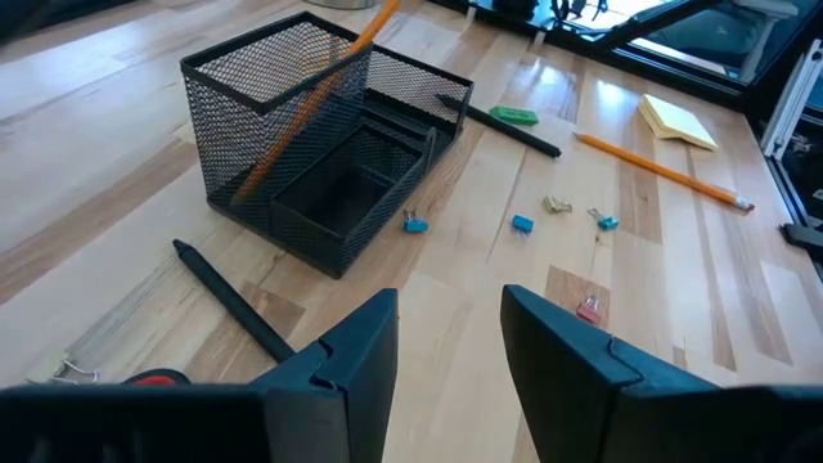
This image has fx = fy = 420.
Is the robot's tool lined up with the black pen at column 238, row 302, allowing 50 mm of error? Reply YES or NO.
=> NO
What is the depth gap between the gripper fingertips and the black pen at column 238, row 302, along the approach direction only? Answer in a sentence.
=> Looking down the gripper's axis, the fingertips are behind the black pen at column 238, row 302 by 10.2 cm.
